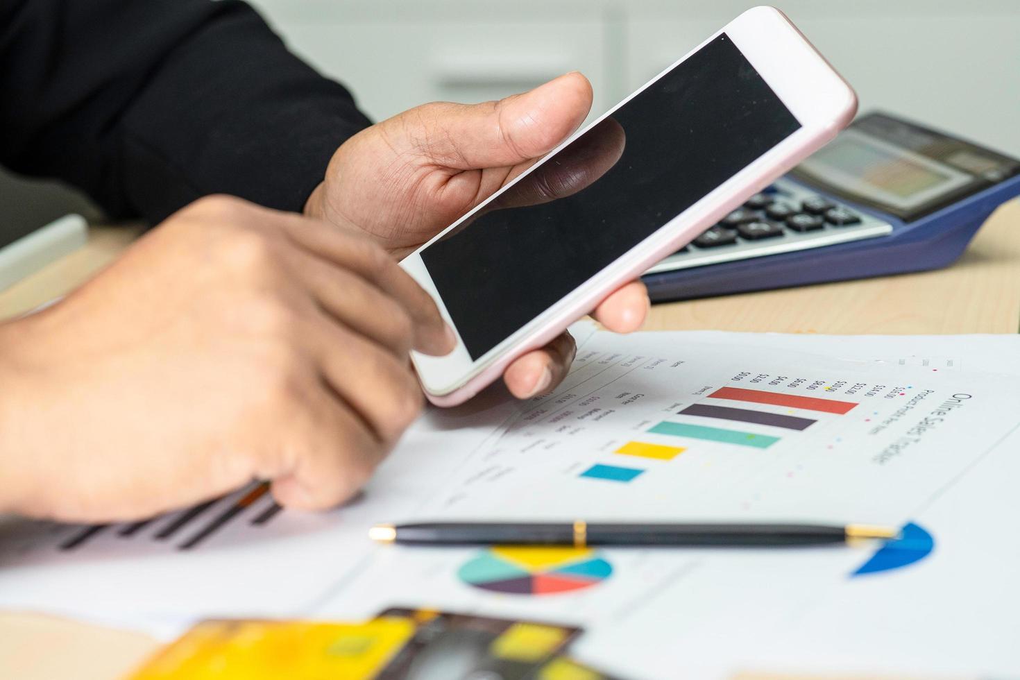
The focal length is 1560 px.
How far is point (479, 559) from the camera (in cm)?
39.5
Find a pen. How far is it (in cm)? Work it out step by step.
Location: (625, 532)
Opposite edges: (368, 532), (894, 532)
Apparent span = 894 - 368 = 526 px
Real span ≈ 13.3 cm
Distance = focal length × real span / apparent span = 1560 × 13.3 / 526 = 39.4 cm
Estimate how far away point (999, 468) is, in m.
0.423
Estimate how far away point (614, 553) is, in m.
0.395
